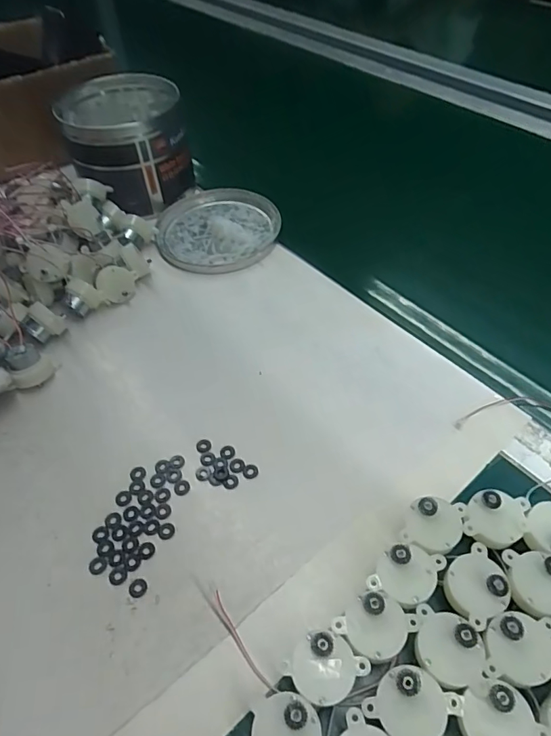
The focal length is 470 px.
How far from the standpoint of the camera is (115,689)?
25.3 centimetres

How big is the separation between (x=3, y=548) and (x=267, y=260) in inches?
12.72

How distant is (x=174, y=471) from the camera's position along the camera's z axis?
1.087 ft

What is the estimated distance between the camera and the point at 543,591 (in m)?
0.253

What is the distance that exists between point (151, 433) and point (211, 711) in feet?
0.586

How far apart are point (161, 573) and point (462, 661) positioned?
0.567 feet

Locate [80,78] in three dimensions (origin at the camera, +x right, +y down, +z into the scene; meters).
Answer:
(-0.204, -0.303, 0.496)

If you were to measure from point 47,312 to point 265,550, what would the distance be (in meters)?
0.262

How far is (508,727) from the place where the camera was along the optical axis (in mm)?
217

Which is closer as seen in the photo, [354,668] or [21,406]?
[354,668]

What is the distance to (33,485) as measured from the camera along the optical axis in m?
0.327

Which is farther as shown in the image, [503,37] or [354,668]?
[503,37]

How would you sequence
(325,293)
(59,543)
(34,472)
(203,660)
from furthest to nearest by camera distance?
(325,293) > (34,472) > (59,543) > (203,660)

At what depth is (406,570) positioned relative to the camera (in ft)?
0.858

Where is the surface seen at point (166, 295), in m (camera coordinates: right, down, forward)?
(-0.104, -0.069, 0.453)

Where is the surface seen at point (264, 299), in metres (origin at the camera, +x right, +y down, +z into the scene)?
(-0.010, -0.063, 0.434)

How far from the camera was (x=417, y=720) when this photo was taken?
220mm

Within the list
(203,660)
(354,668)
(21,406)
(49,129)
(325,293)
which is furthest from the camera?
(49,129)

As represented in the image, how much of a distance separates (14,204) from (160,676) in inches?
15.22

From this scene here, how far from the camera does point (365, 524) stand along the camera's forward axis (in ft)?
0.979

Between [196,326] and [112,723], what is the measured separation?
0.287 m

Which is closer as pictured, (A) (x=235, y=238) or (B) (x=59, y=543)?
(B) (x=59, y=543)

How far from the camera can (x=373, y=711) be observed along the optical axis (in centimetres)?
22.5
